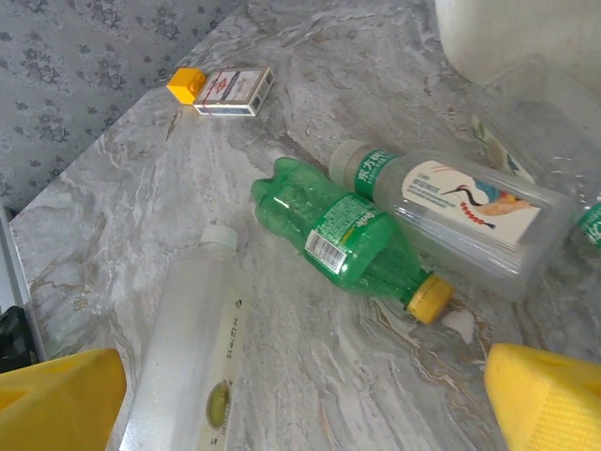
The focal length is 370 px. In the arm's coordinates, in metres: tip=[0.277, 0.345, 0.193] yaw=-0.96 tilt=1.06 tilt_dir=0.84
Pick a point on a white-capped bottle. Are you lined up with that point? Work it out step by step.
White-capped bottle: at (489, 227)
Going straight down, the gripper lands at: (407, 419)
Gap right in the image: about 0.069 m
Gap up in the image: about 0.086 m
Image right, in the arm's axes = (cos(yaw), sin(yaw)) = (cos(-0.96), sin(-0.96)) = (0.574, -0.819)
Image up, in the arm's axes = (-sin(yaw), cos(yaw)) = (0.819, 0.574)
Move = gap right * image right + gap up * image up = 0.069 * (0.574, -0.819) + 0.086 * (0.819, 0.574) = (0.110, -0.007) m
Target = tip + move = (0.277, 0.345) + (0.110, -0.007) = (0.387, 0.338) m
Distance to move = sqrt(0.110^2 + (-0.007)^2) = 0.110 m
Lined up (within 0.02 m)? 0.110 >= 0.02, so no
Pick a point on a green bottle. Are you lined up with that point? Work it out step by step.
Green bottle: at (358, 246)
Going straight down, the gripper lands at: (407, 419)
Gap right in the image: about -0.006 m
Gap up in the image: about 0.094 m
Image right, in the arm's axes = (cos(yaw), sin(yaw)) = (cos(-0.96), sin(-0.96)) = (0.574, -0.819)
Image up, in the arm's axes = (-sin(yaw), cos(yaw)) = (0.819, 0.574)
Move = gap right * image right + gap up * image up = -0.006 * (0.574, -0.819) + 0.094 * (0.819, 0.574) = (0.074, 0.059) m
Target = tip + move = (0.277, 0.345) + (0.074, 0.059) = (0.351, 0.404) m
Distance to move = sqrt(0.074^2 + 0.059^2) = 0.095 m
Lined up (within 0.02 m)? 0.095 >= 0.02, so no
